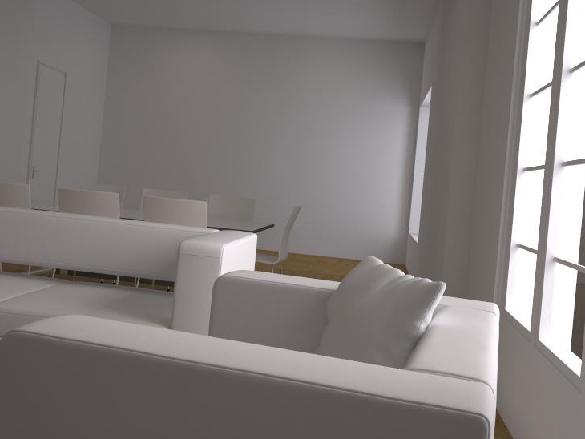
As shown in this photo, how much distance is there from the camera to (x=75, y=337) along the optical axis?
1129mm

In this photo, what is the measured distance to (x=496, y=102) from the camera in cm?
477

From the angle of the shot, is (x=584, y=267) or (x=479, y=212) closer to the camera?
(x=584, y=267)

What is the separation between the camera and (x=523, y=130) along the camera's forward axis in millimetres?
3895

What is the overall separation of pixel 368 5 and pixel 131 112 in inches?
181

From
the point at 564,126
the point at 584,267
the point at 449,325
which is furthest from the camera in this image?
the point at 564,126

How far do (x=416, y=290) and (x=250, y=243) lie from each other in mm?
1782

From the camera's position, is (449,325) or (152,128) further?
(152,128)

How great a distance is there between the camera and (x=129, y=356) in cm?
109

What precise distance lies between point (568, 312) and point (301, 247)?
864 cm

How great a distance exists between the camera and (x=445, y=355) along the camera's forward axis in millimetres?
1245

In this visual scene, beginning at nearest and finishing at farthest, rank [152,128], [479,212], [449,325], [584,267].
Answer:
[449,325], [584,267], [479,212], [152,128]

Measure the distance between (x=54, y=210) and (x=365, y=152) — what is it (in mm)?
6463

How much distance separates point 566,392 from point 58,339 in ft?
6.85

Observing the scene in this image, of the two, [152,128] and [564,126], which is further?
[152,128]

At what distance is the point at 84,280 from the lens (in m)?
6.81

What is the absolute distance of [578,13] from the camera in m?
3.05

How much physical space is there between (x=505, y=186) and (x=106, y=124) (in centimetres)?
897

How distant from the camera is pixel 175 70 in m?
11.6

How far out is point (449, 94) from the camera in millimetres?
6235

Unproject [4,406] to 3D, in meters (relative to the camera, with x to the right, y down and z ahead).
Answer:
(-0.47, 0.30, 1.15)

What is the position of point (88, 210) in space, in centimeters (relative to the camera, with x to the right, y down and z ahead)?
(-150, -7, 518)

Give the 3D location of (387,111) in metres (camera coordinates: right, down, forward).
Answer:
(1.50, -1.71, 11.23)
